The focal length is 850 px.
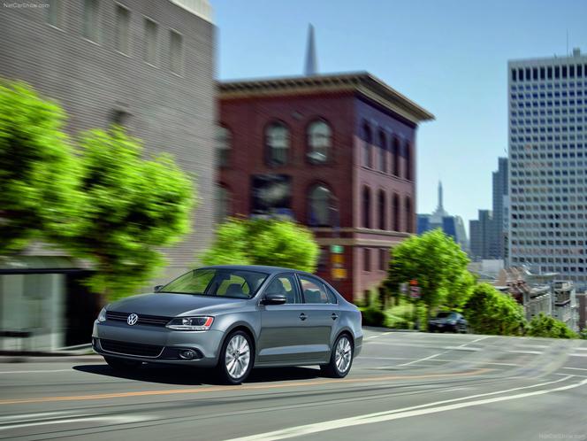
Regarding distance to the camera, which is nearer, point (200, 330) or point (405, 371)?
point (200, 330)

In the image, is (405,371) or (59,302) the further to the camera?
(59,302)

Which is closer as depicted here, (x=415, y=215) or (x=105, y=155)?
(x=105, y=155)

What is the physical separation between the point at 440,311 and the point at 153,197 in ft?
154

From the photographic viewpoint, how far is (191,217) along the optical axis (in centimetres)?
3092

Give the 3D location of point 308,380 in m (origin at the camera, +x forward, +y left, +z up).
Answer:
(12.56, -0.23, -2.37)

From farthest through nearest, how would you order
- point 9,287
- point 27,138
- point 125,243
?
point 9,287 → point 125,243 → point 27,138

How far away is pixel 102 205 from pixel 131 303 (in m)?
7.25

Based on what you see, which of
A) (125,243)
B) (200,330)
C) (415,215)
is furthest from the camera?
(415,215)

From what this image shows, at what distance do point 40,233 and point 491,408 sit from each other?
32.0 ft

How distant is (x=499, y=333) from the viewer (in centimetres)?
6844

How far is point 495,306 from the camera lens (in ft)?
220

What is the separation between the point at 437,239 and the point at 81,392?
159 feet

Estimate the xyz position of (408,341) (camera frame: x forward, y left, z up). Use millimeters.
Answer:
(37281, -5089, -5323)

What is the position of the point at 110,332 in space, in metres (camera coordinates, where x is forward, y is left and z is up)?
(10.34, 2.25, -1.37)

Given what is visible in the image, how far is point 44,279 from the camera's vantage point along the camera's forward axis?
23.5 metres

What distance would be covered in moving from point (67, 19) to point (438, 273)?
3536cm

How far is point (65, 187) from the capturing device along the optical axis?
51.2 feet

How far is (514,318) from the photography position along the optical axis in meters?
70.2

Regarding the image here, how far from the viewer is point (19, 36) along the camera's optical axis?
72.9 feet

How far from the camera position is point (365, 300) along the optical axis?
190ft

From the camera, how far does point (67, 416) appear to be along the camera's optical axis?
718 cm

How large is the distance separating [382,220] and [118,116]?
37.9m
